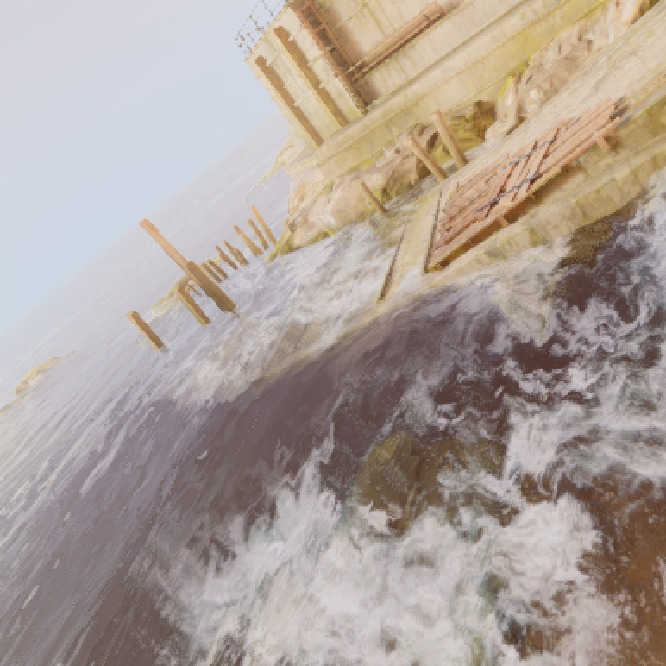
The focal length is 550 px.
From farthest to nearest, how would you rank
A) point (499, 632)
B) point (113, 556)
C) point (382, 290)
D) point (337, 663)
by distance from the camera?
point (113, 556), point (382, 290), point (337, 663), point (499, 632)

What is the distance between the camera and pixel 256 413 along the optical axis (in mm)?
17246

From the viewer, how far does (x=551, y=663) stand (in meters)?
5.29

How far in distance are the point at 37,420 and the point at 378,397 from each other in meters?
38.4

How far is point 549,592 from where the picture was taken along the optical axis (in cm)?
589

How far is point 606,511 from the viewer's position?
20.3ft

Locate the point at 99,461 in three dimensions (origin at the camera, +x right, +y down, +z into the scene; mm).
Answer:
(-9568, 5393, 24435)

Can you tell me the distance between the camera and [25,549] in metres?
21.9

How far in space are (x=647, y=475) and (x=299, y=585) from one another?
590cm

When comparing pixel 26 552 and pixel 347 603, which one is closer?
pixel 347 603

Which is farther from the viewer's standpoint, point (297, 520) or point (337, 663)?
point (297, 520)

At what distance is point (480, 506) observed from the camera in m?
7.57

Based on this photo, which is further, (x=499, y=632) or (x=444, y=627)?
(x=444, y=627)

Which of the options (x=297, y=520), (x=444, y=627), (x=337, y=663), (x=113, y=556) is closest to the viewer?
(x=444, y=627)

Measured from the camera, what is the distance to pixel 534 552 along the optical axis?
21.2ft

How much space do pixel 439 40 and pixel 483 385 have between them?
16.7m

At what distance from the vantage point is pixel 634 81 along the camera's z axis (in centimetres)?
1168

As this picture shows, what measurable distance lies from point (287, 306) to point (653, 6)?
14.7 meters

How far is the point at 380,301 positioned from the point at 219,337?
1410 centimetres

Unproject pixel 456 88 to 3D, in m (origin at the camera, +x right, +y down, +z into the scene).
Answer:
(4.72, -9.17, 20.45)

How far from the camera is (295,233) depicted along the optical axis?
84.7ft

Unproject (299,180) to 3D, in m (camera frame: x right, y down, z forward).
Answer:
(-1.62, -8.14, 30.07)

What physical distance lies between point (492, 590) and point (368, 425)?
19.7 ft
